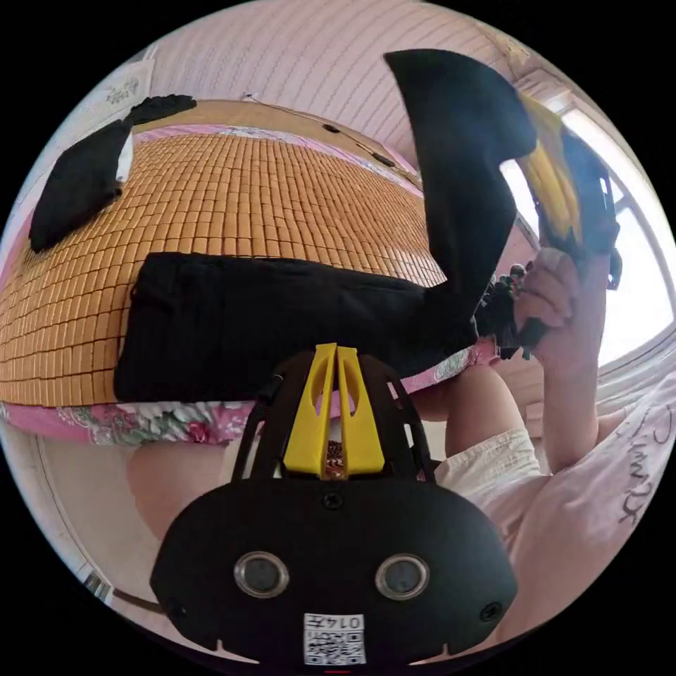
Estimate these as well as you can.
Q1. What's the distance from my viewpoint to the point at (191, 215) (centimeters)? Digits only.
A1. 23.7

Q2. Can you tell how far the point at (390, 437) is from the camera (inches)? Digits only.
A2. 2.7

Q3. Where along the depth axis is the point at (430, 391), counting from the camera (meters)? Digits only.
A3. 0.512

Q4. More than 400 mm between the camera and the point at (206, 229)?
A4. no

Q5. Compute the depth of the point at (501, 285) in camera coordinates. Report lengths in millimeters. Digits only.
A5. 567

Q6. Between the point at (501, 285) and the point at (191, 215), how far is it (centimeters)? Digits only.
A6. 91.2

